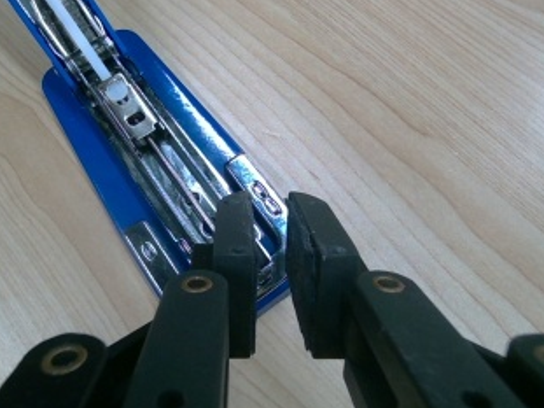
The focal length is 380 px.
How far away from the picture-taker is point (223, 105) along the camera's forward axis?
0.17 m

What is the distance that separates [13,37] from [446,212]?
21.0 centimetres

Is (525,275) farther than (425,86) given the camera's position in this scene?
No

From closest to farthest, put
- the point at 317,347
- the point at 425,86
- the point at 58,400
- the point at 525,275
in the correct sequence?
the point at 58,400 → the point at 317,347 → the point at 525,275 → the point at 425,86

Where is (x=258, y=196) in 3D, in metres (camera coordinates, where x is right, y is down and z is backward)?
(-0.005, -0.003, -0.140)

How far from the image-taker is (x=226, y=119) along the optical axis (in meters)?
0.16

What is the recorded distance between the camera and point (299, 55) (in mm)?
175

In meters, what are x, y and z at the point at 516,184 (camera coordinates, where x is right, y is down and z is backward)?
(0.097, -0.008, -0.159)

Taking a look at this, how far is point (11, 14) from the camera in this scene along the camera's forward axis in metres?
0.18

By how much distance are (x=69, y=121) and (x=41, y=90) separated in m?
0.03

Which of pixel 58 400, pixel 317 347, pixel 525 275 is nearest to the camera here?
pixel 58 400

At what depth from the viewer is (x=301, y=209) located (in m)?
0.09

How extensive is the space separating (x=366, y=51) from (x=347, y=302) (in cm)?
13.7

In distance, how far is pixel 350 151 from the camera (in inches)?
6.33

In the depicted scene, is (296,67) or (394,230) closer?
(394,230)

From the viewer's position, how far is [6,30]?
0.17 m

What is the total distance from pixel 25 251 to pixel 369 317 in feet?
0.45

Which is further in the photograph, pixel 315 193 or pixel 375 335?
pixel 315 193

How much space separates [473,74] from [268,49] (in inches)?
3.57

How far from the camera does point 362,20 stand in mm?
182

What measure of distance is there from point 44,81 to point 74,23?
5.5 centimetres

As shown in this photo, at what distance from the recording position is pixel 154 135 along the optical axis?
0.15 m

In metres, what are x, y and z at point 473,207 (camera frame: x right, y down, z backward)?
(0.078, 0.001, -0.155)
